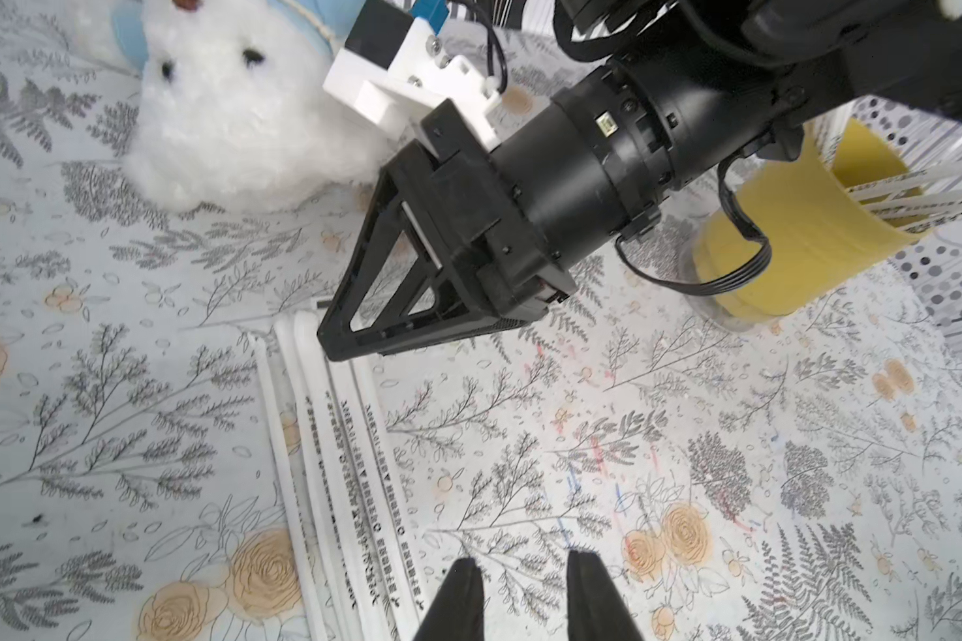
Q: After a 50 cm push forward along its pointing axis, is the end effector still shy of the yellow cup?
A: no
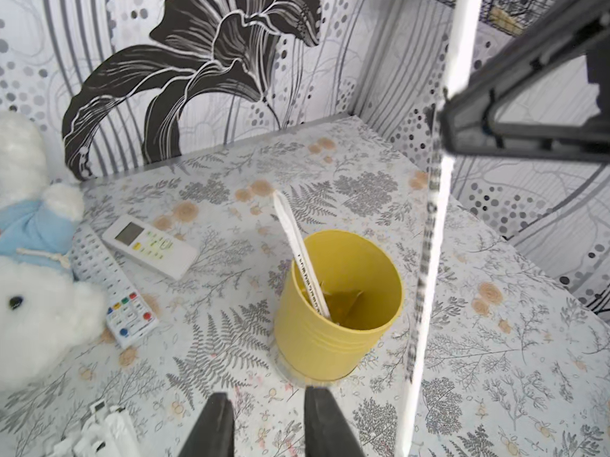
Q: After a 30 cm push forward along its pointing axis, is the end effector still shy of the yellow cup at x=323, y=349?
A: no
